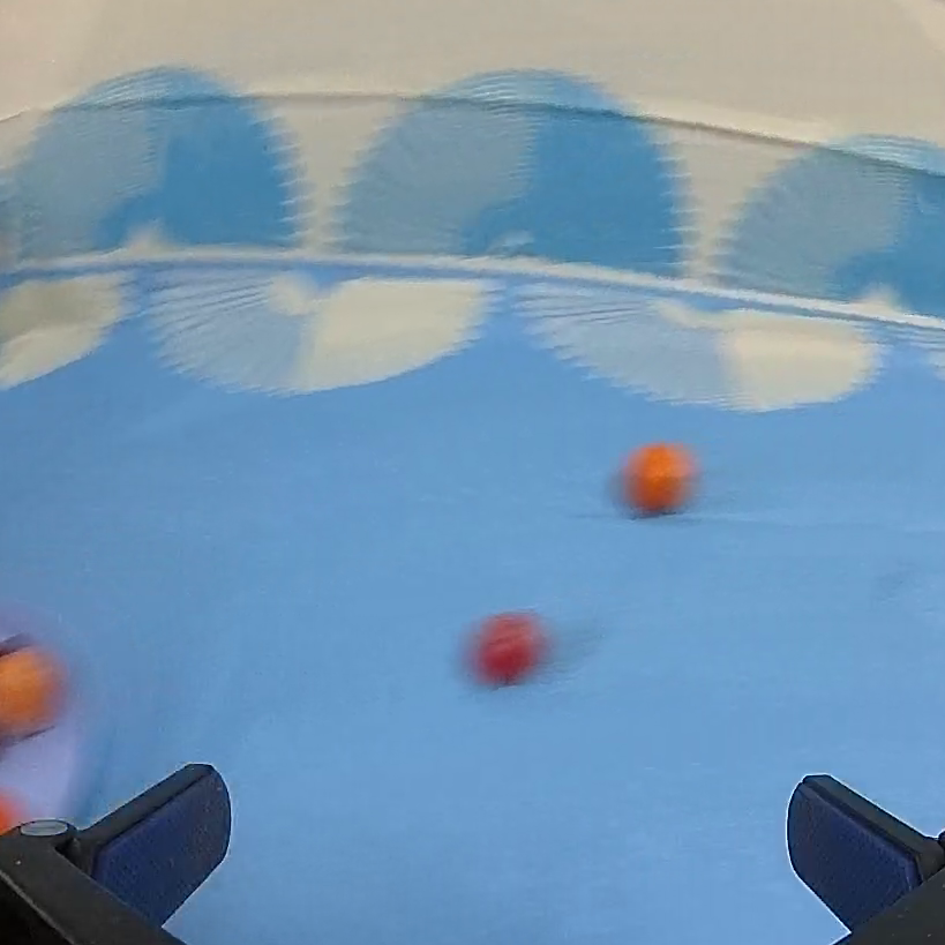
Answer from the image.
the red fruit at (507, 647) depth (from camera) = 36.5 cm.
the red fruit at (507, 647) aperture needed = 3.1 cm.
